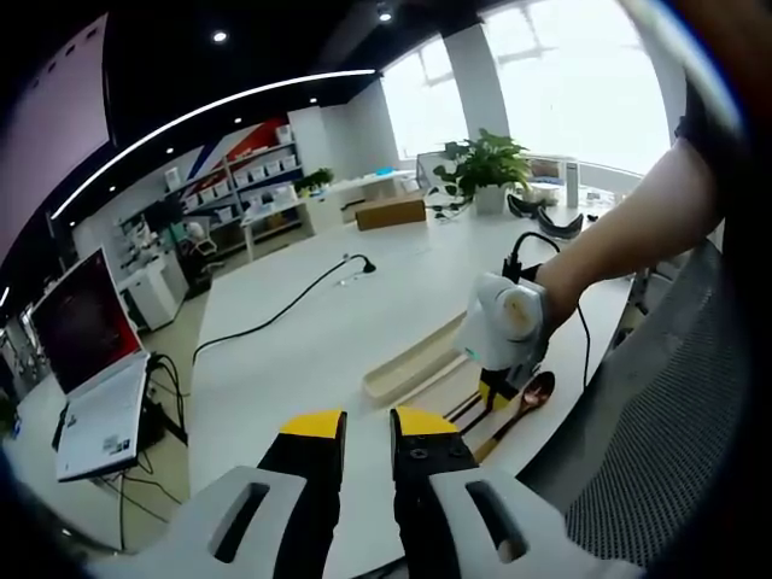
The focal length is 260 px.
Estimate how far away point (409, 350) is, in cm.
39.9
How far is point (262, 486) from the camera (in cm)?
5.0
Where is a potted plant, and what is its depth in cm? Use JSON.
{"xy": [489, 162], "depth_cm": 84.6}
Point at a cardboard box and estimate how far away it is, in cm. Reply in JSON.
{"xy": [403, 210], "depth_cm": 104.2}
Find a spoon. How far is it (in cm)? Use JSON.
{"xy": [539, 389], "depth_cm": 27.6}
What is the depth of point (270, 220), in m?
5.00
